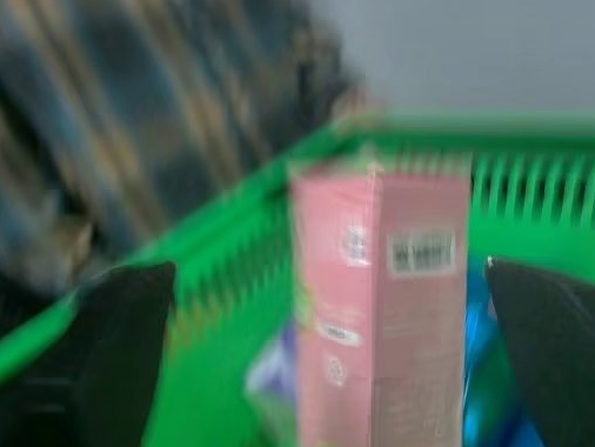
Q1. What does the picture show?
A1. A blurry view between two dark gripper fingers of a pink box standing in a green basket with other items, with plaid fabric behind it.

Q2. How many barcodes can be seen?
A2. One barcode

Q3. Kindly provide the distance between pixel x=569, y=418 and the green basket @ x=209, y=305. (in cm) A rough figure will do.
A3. 24 centimetres

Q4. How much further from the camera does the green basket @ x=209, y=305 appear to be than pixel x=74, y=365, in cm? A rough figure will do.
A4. 23 centimetres

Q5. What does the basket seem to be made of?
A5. The basket seems to be made of plastic.

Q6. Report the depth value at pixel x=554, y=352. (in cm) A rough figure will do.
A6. 8 centimetres

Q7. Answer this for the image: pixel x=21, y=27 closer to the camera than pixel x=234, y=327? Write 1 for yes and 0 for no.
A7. 0

